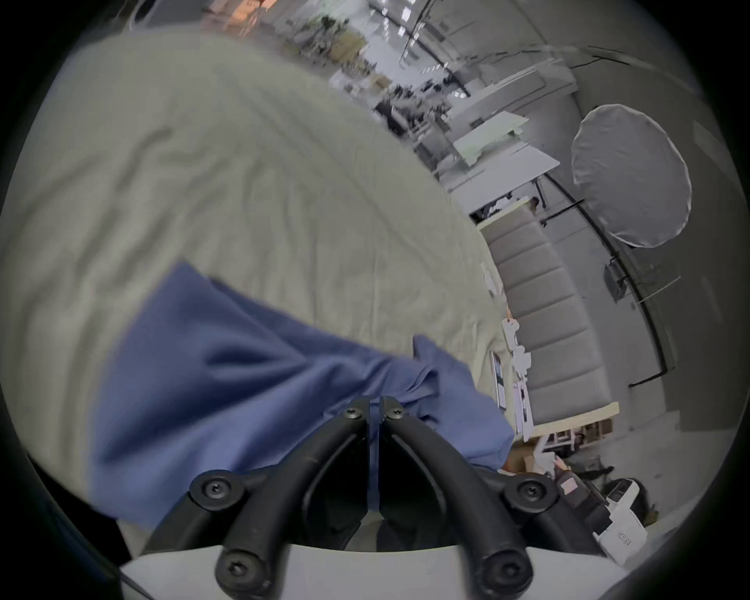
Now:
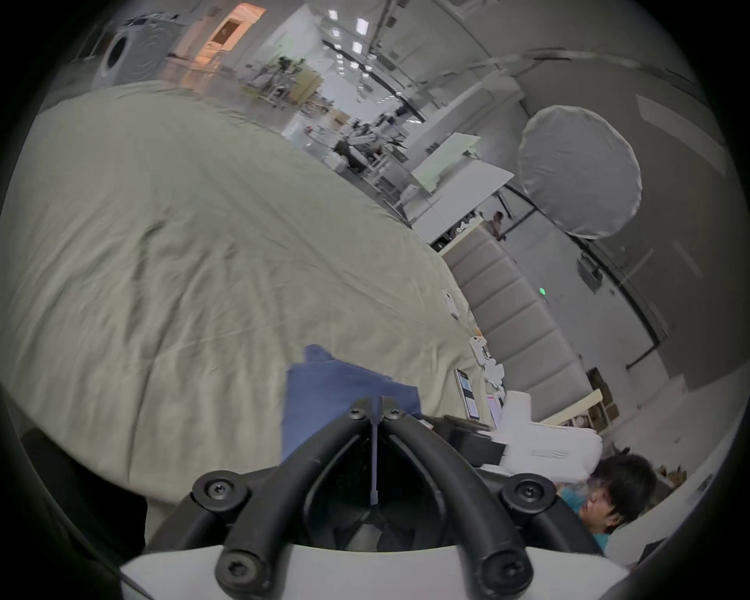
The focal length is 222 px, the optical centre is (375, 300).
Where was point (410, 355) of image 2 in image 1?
[453, 329]
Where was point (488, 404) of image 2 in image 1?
[513, 394]
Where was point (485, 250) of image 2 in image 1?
[527, 232]
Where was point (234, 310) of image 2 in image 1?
[250, 237]
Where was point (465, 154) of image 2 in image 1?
[511, 134]
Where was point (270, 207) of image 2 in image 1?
[311, 134]
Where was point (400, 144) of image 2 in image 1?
[444, 113]
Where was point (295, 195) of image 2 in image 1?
[339, 131]
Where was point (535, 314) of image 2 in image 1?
[569, 308]
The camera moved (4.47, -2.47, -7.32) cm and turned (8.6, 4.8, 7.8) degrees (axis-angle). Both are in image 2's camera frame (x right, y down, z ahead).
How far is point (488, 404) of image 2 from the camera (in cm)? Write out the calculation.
Same point in image 1: (513, 394)
Lens distortion: too large to triangulate
Estimated depth ~ 61.1 cm
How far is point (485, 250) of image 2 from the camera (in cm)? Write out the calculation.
Same point in image 1: (527, 232)
Lens distortion: too large to triangulate
Estimated depth ~ 115.1 cm
